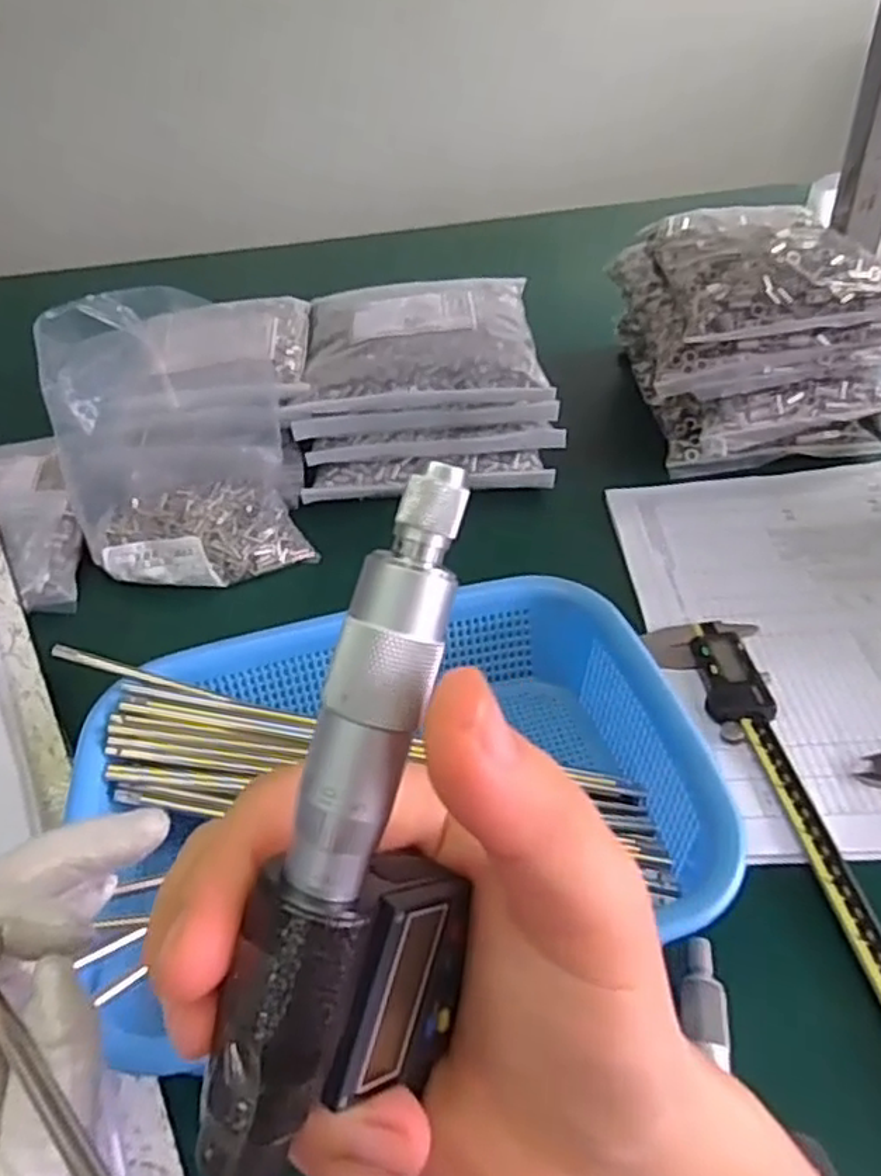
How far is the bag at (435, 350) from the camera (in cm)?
65.9
